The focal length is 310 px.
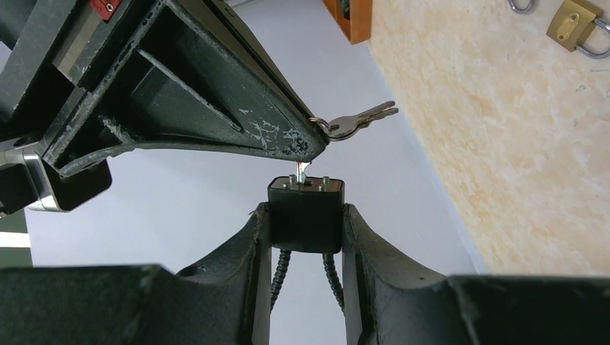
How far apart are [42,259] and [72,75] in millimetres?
847

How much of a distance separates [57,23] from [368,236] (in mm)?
123

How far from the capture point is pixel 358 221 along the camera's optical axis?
0.393 feet

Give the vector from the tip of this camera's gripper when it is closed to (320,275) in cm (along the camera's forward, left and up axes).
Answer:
(52.9, -2.3, -20.6)

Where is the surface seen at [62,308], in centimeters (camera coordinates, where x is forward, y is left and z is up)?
(3.1, 2.5, -1.4)

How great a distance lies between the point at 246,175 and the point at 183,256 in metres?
0.233

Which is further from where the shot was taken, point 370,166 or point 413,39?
point 370,166

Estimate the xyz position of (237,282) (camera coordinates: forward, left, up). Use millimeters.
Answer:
(59, 14, -21)

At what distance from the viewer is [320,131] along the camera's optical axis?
130 millimetres

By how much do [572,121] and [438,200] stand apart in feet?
1.316

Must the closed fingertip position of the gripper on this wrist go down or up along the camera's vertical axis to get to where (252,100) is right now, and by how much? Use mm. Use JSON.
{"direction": "up", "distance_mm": 48}

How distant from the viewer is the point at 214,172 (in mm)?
746

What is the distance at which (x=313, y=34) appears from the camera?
81.5cm

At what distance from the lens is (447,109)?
536mm

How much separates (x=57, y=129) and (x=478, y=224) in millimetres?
642

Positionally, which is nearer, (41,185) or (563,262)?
(41,185)

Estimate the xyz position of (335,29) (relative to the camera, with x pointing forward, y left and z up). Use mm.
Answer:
(814, -67, 376)

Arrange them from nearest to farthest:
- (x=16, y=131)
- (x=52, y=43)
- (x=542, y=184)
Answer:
1. (x=52, y=43)
2. (x=16, y=131)
3. (x=542, y=184)

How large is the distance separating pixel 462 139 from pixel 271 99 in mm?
493

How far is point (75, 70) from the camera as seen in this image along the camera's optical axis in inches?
4.25

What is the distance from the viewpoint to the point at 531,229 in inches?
17.65

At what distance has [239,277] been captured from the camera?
6.9 centimetres

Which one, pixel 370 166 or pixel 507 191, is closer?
pixel 507 191

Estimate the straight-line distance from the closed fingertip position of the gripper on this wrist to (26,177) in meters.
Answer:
0.147

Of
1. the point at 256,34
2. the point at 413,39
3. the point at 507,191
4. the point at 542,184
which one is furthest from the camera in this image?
the point at 256,34

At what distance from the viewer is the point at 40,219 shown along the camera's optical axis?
743 mm

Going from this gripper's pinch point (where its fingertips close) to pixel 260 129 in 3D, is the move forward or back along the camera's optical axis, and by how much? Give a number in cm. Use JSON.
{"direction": "back", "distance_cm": 2.1}
